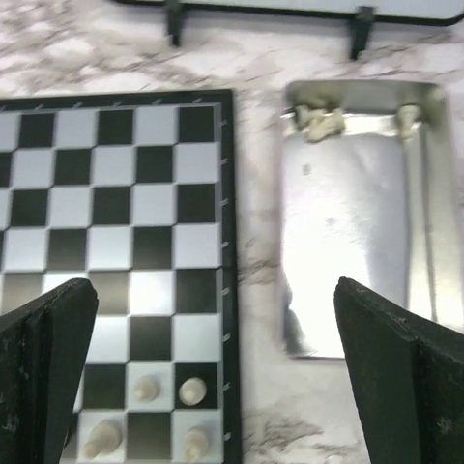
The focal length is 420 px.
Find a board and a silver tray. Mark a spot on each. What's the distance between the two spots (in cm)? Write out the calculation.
Board: at (44, 190), depth ~ 31.7 cm
Silver tray: at (368, 179), depth ~ 32.2 cm
Offset across the image ~ 24.7 cm
Depth offset = 32.2 - 31.7 = 0.5 cm
Total distance = sqrt(offset across the image**2 + depth offset**2) = sqrt(24.7**2 + 0.5**2) = 24.7 cm
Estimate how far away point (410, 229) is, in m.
0.311
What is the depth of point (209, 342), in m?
0.288
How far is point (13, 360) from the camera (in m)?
0.093
